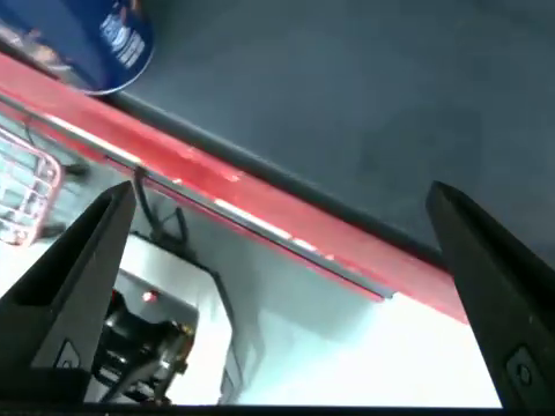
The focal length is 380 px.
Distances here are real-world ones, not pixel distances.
distance from point x=376, y=336 to point x=434, y=133	0.958 m
point x=4, y=350 vs point x=360, y=41 nearer	Point x=4, y=350
point x=376, y=336 z-depth	1.070 m
